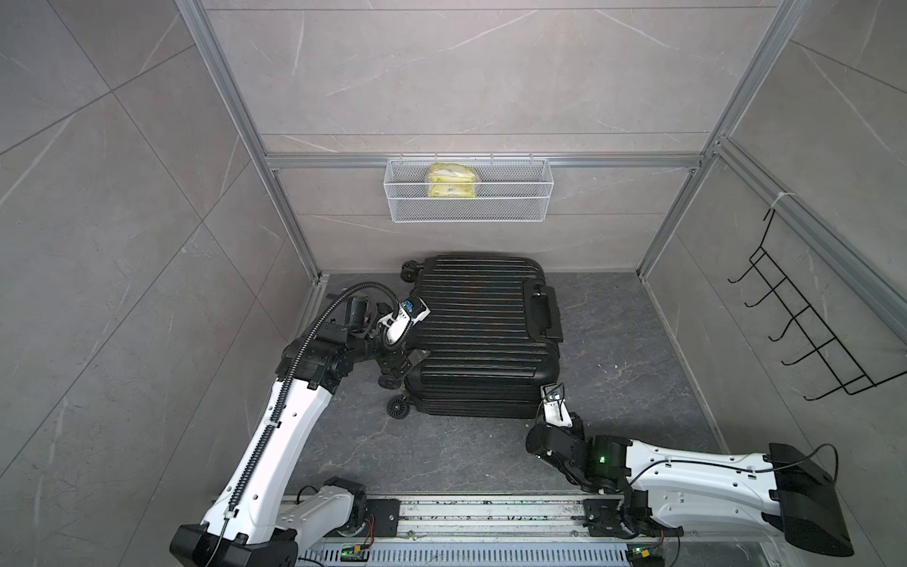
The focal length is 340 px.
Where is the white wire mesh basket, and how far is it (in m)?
(435, 190), 0.881 m
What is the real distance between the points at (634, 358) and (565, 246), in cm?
42.7
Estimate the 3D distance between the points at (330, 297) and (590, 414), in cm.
72.7
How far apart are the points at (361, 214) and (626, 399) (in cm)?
94.8
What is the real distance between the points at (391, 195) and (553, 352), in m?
0.570
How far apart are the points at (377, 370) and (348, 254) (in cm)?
68.8
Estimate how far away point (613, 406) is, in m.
0.920
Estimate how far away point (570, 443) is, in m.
0.604
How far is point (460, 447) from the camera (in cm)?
85.3
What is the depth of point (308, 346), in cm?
45.0
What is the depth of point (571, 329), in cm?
108.0
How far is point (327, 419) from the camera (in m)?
0.897
